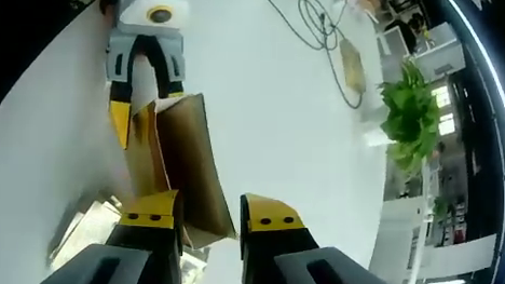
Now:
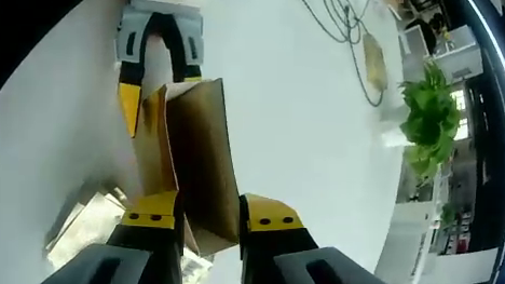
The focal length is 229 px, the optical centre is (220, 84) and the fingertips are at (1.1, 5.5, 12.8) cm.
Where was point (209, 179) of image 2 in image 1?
[196, 185]
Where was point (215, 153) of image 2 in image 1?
[201, 162]
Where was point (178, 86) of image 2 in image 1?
[163, 102]
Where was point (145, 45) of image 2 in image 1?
[131, 65]
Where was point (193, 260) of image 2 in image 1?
[188, 261]
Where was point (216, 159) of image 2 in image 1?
[201, 167]
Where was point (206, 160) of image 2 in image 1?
[192, 168]
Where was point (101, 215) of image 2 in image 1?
[100, 223]
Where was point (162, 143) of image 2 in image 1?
[154, 154]
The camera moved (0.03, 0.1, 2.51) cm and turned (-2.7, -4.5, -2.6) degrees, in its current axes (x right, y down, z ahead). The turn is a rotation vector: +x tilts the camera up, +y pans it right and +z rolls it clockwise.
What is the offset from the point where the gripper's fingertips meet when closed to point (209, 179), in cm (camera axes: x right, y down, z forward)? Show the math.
In image 1: (196, 185)
Lens distortion: too large to triangulate
Estimated depth ≈ 14.1 cm
Right of the camera ≈ -0.7 cm
Down from the camera ≈ 6.2 cm
Offset = (right, down, depth) − fingertips = (-0.7, 6.2, 14.1) − (1.1, 5.5, 12.8) = (-1.8, 0.7, 1.3) cm
Between the fingers? maybe
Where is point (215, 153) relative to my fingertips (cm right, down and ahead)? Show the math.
In image 1: (201, 162)
Lens distortion: small
Without the rotation = (201, 162) rotated by (2.7, 4.5, 2.6) degrees = (216, 149)
Parallax in y = 149 − 153 = -4 px, too small to triangulate
Estimated depth ≈ 14.0 cm
Right of the camera ≈ -0.3 cm
Down from the camera ≈ 4.4 cm
Offset = (right, down, depth) − fingertips = (-0.3, 4.4, 14.0) − (1.1, 5.5, 12.8) = (-1.4, -1.1, 1.2) cm
Between the fingers? maybe
